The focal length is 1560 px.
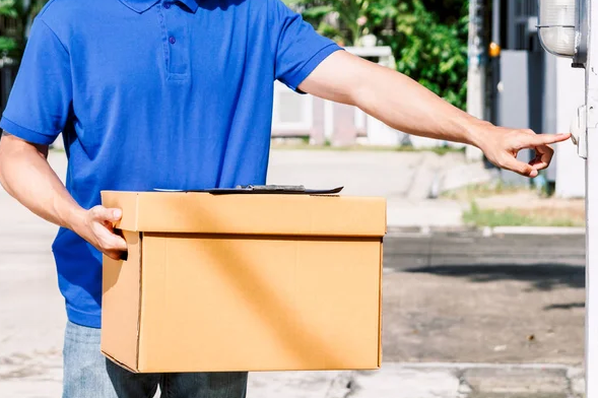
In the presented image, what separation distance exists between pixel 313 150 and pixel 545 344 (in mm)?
29244

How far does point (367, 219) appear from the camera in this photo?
3.30m

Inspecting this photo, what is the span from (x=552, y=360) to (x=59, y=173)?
62.4ft

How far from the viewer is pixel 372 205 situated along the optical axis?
3297 millimetres

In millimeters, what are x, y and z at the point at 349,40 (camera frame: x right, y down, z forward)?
(1532, -4797, 47134)

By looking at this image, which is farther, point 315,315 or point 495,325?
point 495,325

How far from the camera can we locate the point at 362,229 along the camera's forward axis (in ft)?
10.9

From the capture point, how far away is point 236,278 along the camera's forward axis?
10.7 ft

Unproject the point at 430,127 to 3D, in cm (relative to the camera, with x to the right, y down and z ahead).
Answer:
(32, -17, 373)

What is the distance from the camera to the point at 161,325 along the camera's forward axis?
3.26m

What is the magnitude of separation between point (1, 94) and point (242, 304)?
43.2 metres

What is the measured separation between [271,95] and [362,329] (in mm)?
807

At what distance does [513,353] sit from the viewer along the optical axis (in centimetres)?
905

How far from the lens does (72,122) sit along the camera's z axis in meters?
3.72

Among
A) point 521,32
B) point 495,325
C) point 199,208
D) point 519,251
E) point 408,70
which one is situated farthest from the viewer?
point 408,70

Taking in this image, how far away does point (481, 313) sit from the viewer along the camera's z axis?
10.8 m

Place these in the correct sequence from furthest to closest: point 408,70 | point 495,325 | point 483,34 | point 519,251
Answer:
point 408,70 → point 483,34 → point 519,251 → point 495,325

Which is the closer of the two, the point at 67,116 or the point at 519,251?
the point at 67,116

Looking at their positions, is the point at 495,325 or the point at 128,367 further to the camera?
the point at 495,325

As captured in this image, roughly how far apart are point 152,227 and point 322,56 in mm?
935

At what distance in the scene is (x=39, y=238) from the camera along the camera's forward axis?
16.7 meters

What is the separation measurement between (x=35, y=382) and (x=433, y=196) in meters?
15.5

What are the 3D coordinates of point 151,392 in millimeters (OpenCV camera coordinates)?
(-366, 481, 3884)
